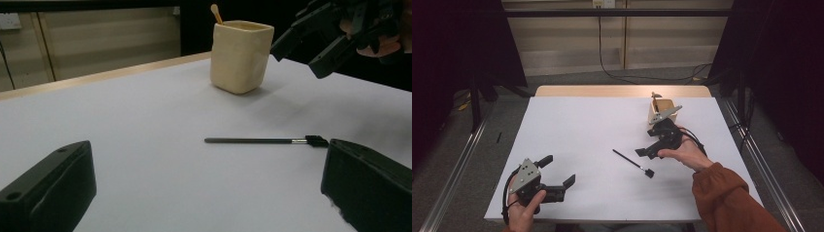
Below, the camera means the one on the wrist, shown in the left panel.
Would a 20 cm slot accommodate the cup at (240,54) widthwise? Yes.
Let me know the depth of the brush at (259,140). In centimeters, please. Approximately 30.9 cm.
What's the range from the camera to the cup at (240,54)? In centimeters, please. Approximately 38.9 cm.
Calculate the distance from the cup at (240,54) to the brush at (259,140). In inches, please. Approximately 6.2 in.
